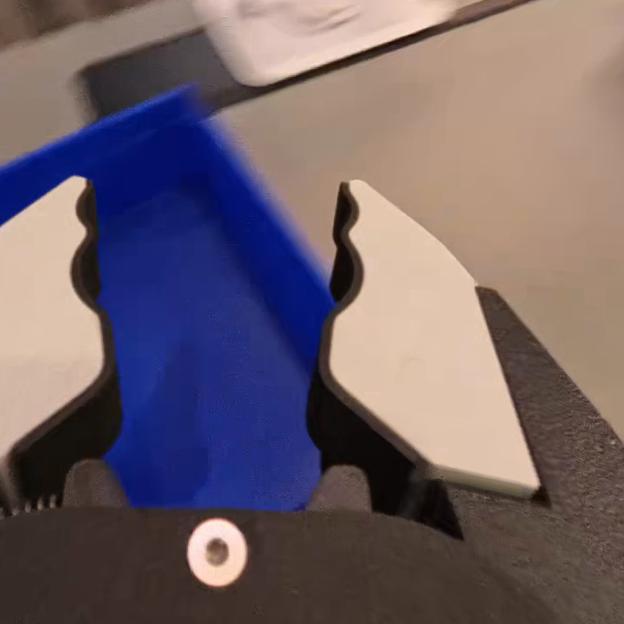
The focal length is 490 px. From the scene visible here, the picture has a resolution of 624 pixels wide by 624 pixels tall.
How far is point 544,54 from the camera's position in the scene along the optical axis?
0.484 meters

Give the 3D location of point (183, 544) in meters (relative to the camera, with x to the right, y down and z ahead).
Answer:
(-0.014, 0.023, 0.055)

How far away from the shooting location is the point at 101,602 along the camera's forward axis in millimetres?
50

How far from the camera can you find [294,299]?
0.340 m

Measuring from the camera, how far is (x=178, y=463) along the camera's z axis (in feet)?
1.136

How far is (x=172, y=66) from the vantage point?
44.5 centimetres

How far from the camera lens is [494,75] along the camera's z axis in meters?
0.472

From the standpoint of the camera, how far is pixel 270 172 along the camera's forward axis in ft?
1.373

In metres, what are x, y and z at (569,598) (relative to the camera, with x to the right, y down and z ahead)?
(0.025, 0.027, 0.063)

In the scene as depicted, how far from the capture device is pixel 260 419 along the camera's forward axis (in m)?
0.360

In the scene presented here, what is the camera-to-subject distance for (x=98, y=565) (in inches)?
2.02
